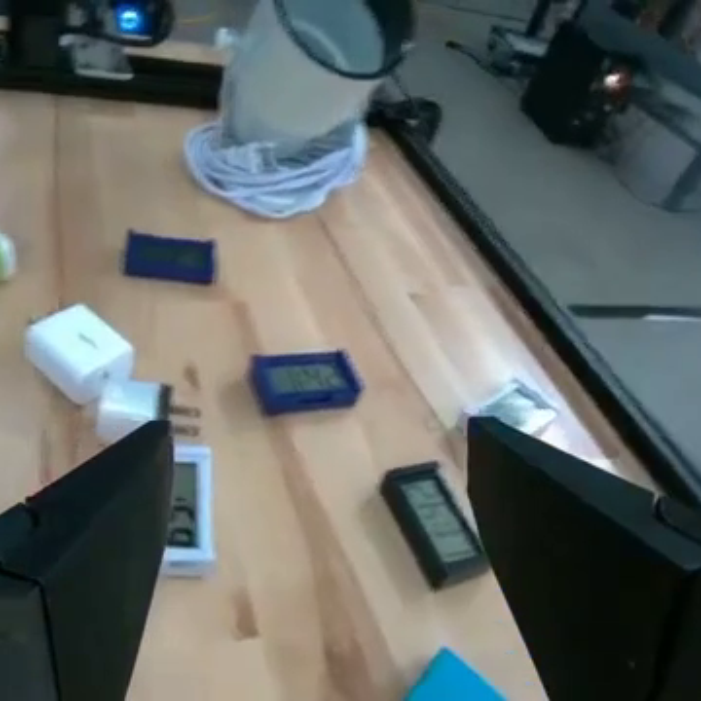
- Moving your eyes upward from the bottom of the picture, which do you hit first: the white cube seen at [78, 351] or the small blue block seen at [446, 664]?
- the small blue block
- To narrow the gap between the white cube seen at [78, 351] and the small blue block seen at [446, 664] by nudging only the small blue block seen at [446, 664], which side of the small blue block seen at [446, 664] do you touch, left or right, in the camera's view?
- right
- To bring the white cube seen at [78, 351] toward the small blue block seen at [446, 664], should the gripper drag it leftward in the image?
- no
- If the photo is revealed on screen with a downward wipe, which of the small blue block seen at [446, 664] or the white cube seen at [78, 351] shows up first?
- the white cube
